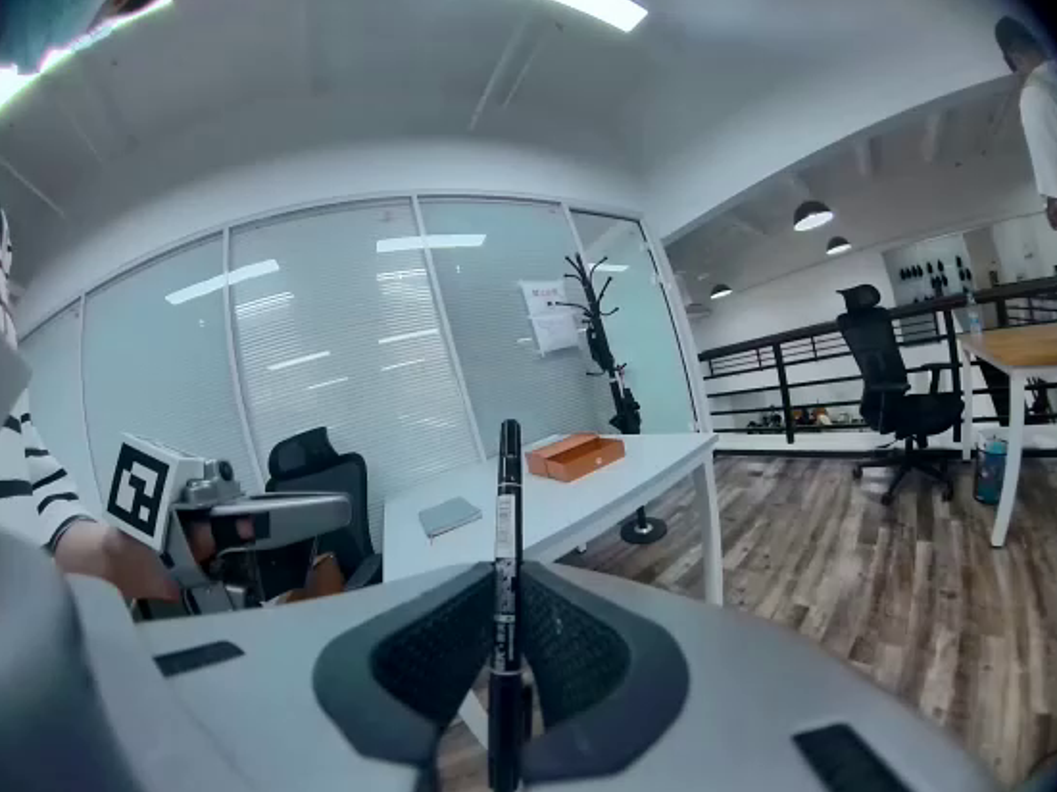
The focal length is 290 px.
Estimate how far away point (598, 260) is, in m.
2.163
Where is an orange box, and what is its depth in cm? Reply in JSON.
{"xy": [598, 454], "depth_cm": 86.5}
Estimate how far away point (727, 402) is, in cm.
313.3
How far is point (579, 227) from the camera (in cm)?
210.2
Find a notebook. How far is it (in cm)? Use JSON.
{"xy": [439, 519], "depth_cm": 77.0}
